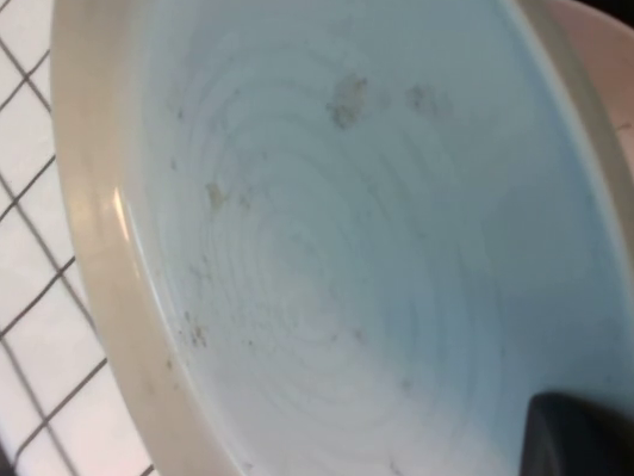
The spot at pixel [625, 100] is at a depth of 23.8 centimetres.
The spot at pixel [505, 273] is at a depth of 12.2 centimetres.
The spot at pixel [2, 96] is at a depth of 37.6 centimetres.
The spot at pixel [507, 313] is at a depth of 12.5 centimetres.
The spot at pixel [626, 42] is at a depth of 24.2 centimetres.
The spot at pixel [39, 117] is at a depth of 36.2 centimetres.
